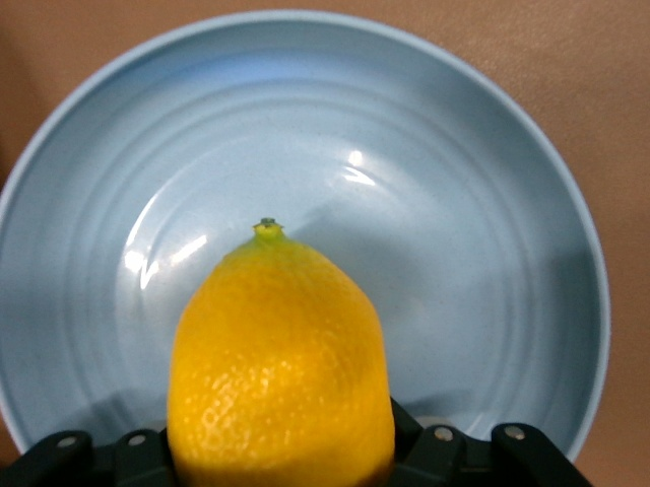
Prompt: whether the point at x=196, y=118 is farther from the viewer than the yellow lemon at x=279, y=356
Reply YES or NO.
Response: YES.

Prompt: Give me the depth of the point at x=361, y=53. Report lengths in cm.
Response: 11.3 centimetres.

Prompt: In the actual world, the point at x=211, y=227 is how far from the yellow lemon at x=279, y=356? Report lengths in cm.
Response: 6.4 centimetres.

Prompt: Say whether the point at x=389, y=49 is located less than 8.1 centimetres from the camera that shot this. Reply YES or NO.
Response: NO.

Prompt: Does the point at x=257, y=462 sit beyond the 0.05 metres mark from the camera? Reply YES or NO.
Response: YES.

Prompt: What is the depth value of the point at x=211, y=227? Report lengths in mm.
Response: 133 millimetres.

